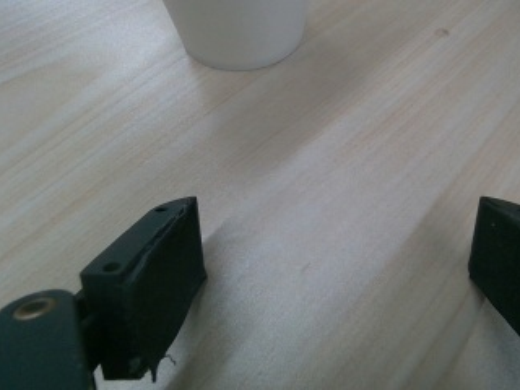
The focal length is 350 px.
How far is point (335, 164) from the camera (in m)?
0.12
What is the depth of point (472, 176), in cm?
11.9
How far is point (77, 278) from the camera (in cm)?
10.1
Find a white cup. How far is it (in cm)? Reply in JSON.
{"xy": [241, 34], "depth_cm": 12.8}
